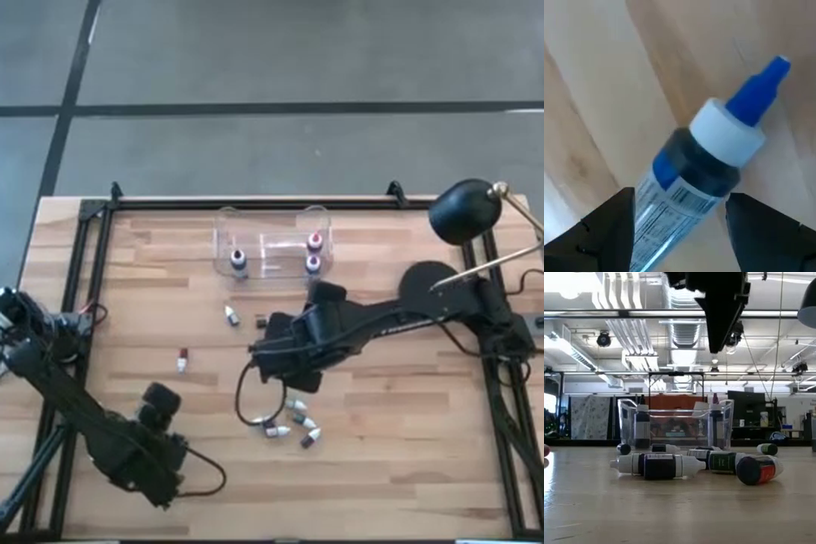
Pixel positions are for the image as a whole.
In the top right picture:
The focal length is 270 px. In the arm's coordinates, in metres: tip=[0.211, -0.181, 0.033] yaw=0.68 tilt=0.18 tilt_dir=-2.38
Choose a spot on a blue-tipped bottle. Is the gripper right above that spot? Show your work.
Blue-tipped bottle: pixel (724, 133)
Where the gripper would land: (684, 199)
Offset right in the picture ~ 0.014 m
Offset up in the picture ~ 0.029 m
Picture right, in the arm's axes = (cos(yaw), sin(yaw)) = (cos(0.68), sin(0.68)) = (0.778, 0.629)
Picture up, in the arm's axes = (-sin(yaw), cos(yaw)) = (-0.629, 0.778)
Move = offset right * picture right + offset up * picture up = 0.014 * (0.778, 0.629) + 0.029 * (-0.629, 0.778) = (-0.007, 0.031) m
Goal = tip + move = (0.211, -0.181) + (-0.007, 0.031) = (0.204, -0.150) m
Length of the move = sqrt((-0.007)**2 + 0.031**2) = 0.032 m
Lined up (within 0.02 m)? 0.032 >= 0.02, so no
